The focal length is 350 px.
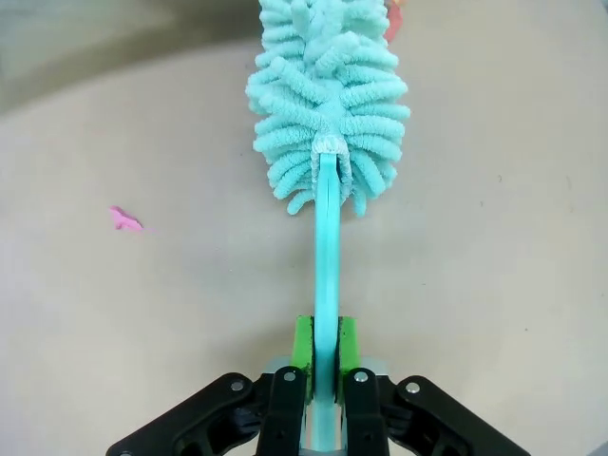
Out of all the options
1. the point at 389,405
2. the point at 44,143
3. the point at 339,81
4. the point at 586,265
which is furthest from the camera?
the point at 44,143

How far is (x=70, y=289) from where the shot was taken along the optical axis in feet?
0.706

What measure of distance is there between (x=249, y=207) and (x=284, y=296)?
0.187ft

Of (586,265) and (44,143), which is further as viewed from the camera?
(44,143)

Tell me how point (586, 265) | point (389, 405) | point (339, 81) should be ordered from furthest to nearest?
point (586, 265) → point (339, 81) → point (389, 405)

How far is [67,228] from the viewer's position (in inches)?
8.61

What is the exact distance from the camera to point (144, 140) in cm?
21.7

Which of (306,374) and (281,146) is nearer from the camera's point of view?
(306,374)

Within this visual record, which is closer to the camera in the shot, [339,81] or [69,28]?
[339,81]

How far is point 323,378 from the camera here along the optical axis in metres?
0.119

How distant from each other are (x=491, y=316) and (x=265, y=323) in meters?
0.140

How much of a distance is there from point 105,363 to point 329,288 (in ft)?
0.597

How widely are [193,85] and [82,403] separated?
0.251 meters

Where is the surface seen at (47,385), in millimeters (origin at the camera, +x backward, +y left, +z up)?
(-214, 203, -121)

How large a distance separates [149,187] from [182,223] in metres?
0.036

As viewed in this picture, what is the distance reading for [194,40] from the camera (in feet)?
0.722

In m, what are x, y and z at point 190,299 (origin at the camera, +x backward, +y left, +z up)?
(-0.206, 0.065, -0.039)

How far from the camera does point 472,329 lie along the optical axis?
0.616ft

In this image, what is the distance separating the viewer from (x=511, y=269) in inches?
7.38

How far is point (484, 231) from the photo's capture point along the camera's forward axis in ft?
0.626

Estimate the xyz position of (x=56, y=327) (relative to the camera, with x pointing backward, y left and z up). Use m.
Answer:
(-0.215, 0.182, -0.069)

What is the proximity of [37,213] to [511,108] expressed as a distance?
14.26 inches

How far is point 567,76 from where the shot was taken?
0.188m
